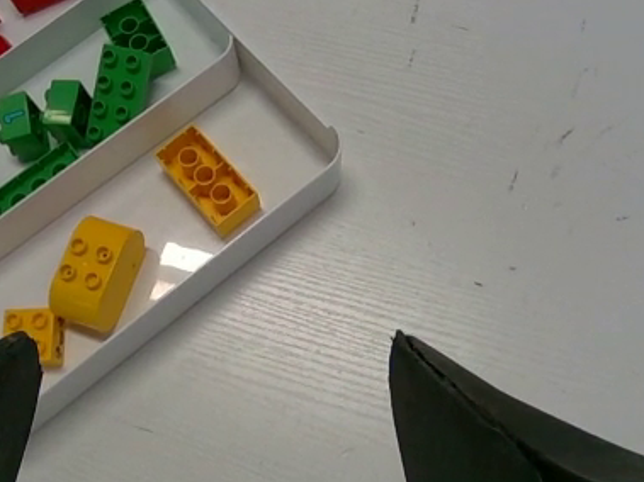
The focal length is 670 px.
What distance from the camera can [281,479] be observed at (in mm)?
362

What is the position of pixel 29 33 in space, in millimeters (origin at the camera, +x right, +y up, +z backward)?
(-208, 148, -458)

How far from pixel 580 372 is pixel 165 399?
0.764ft

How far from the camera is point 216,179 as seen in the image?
402mm

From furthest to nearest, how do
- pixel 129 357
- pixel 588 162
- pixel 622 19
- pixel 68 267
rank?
pixel 622 19 → pixel 588 162 → pixel 129 357 → pixel 68 267

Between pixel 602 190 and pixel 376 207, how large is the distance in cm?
13.2

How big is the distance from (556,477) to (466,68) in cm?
39.8

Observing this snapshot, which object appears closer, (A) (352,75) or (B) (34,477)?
(B) (34,477)

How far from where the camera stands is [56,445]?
0.369 meters

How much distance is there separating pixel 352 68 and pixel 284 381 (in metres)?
0.208

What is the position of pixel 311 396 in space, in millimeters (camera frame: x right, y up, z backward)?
(-6, -89, -377)

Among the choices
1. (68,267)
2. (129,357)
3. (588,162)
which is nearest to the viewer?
(68,267)

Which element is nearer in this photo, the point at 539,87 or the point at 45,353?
the point at 45,353

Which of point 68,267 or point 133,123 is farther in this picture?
point 133,123

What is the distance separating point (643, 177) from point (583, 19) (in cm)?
11.3

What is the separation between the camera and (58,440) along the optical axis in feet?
1.214

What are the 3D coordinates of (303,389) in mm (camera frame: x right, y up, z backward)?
(-11, -85, -378)

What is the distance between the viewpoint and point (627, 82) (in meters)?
0.438

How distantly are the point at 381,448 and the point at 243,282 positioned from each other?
0.124 metres

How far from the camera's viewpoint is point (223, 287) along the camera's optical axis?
39.9 cm

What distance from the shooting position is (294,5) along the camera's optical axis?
46.3cm

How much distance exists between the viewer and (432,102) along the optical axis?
0.436 meters

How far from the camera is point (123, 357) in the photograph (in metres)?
0.378
